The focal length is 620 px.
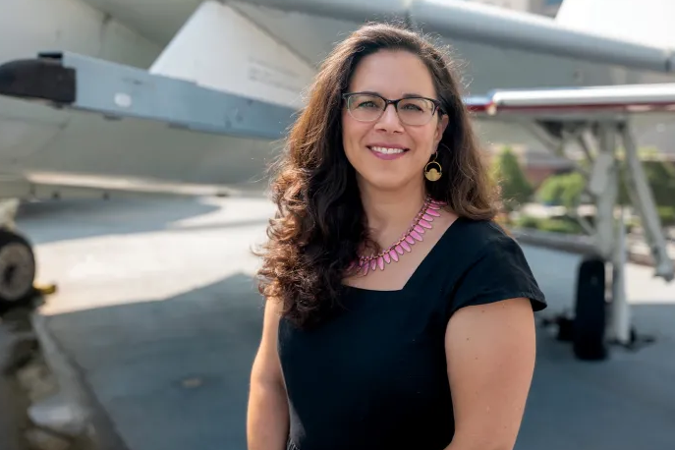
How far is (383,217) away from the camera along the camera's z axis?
165 centimetres

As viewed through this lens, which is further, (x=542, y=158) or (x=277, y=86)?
(x=542, y=158)

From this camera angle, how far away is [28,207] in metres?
19.5

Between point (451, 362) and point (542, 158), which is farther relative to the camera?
point (542, 158)

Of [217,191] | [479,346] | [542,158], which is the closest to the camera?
[479,346]

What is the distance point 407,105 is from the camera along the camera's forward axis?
152 cm

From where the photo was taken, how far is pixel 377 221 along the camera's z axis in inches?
65.5

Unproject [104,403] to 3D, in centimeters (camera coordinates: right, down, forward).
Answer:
(-177, 136, 478)

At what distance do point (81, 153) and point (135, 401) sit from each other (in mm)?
1995

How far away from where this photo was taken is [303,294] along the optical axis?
158 centimetres

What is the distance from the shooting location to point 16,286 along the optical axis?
24.7ft

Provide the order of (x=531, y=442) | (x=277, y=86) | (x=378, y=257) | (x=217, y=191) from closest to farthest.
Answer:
(x=378, y=257) < (x=531, y=442) < (x=277, y=86) < (x=217, y=191)

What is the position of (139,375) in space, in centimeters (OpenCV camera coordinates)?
(-169, 129, 535)

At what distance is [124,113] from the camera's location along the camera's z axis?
3.41 m

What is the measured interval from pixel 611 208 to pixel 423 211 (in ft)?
17.2

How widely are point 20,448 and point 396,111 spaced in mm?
3715

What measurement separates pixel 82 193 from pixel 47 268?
3.07 meters

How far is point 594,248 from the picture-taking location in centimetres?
637

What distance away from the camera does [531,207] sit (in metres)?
26.4

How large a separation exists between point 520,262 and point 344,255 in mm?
440

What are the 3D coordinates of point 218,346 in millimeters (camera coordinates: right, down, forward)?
(-1178, 1203, 6209)

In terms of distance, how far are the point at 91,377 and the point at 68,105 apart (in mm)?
2970

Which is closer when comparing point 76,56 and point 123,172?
point 76,56
